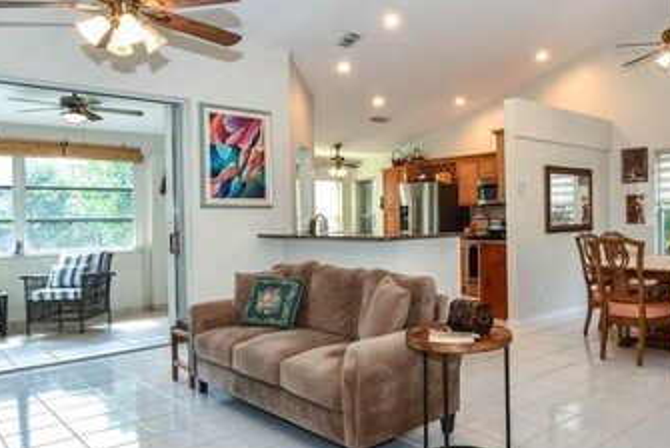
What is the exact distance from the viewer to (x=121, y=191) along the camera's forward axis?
27.4ft

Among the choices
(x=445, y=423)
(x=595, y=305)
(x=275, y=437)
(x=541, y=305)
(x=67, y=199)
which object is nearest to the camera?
(x=445, y=423)

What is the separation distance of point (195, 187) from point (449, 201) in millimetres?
4357

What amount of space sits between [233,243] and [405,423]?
10.5ft

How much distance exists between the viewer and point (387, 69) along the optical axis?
6.92m

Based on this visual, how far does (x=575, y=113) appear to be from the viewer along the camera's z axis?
6918 millimetres

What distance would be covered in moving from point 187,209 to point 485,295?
3.55 m

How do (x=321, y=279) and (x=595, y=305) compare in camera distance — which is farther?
(x=595, y=305)

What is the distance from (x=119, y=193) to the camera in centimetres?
835

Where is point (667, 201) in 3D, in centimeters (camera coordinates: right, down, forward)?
(426, -29, 686)

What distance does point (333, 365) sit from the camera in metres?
3.10

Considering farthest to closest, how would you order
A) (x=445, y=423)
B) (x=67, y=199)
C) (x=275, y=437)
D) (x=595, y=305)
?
(x=67, y=199)
(x=595, y=305)
(x=275, y=437)
(x=445, y=423)

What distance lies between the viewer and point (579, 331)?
582cm

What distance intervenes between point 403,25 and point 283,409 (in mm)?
4170

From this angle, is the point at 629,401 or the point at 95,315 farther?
the point at 95,315

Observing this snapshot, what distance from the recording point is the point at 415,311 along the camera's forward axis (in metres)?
3.40

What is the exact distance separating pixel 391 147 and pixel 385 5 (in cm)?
451

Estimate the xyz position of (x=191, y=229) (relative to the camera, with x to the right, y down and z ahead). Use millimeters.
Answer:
(-1299, 29, 5586)

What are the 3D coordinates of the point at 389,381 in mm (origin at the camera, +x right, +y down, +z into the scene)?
(293, 792, 2973)

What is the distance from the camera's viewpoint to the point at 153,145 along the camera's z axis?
8347 mm

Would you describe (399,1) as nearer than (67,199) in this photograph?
Yes

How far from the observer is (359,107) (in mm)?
8127

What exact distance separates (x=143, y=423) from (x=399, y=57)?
15.4 feet
